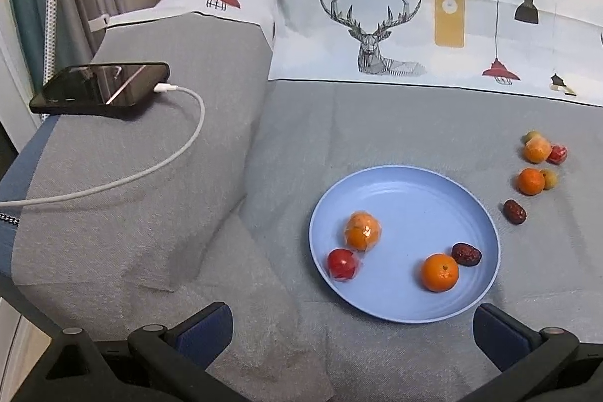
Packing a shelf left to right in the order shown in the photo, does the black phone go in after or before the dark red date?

Before

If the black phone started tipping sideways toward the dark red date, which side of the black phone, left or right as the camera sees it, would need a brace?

Right

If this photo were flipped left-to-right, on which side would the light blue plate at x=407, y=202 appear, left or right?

Left

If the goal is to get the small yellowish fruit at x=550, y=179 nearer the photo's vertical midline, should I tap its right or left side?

Right

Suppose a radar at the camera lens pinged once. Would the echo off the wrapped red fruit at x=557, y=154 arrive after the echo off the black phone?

Yes

